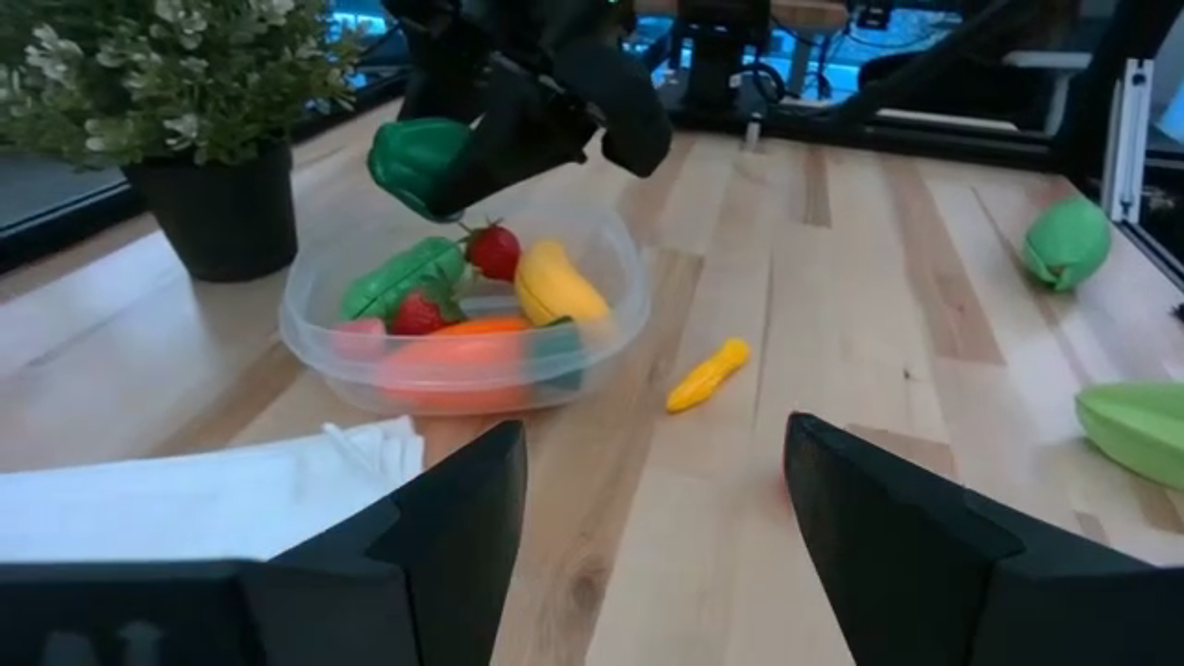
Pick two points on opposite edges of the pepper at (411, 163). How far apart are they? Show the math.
True span ≈ 4.3 cm
Edge pixels: (398, 200), (428, 119)
Apparent span = √((428 - 398)² + (200 - 119)²) = 86 px
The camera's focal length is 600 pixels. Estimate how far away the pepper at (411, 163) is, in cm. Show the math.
Distance from the camera = focal length × true span / apparent span = 600 × 4.3 / 86 = 30.0 cm
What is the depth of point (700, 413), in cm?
29.4
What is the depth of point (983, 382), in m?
0.324
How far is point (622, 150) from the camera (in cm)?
28.4
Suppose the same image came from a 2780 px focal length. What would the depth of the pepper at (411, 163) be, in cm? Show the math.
Distance from the camera = focal length × true span / apparent span = 2780 × 4.3 / 86 = 139.0 cm
